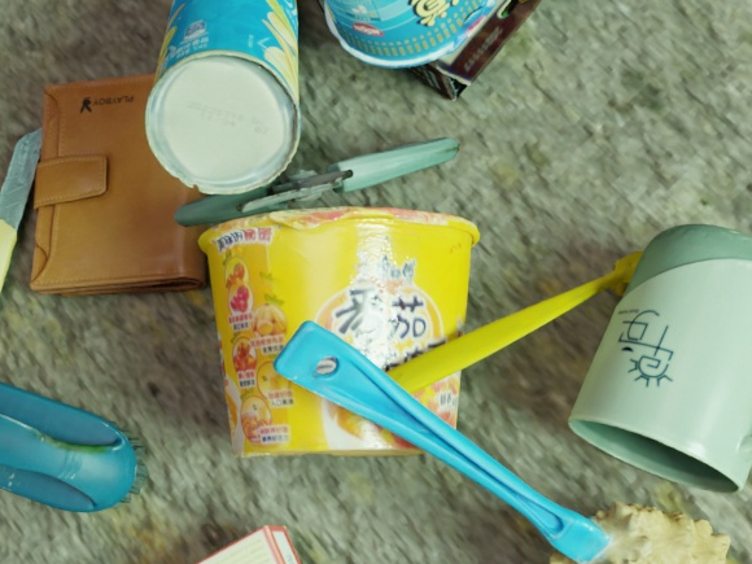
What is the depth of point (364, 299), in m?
0.53
